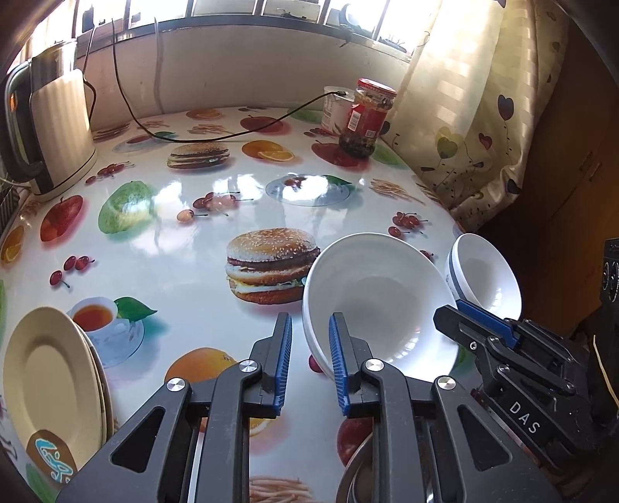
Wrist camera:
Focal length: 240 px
Is the red-lidded jar near [366, 117] more in the foreground than the curtain near [483, 115]? (yes/no) -> yes
Please determine whether the surface at [374, 401] is closer to the camera than the surface at [176, 300]. (yes/no) -> yes
how far away is the surface at [388, 263] from the camera in this shot
Tell me briefly. -> Somewhere near 6.2 inches.
So how far is the curtain near [483, 115] from the surface at [388, 263]? Tell me briefly. -> ~23.8 inches
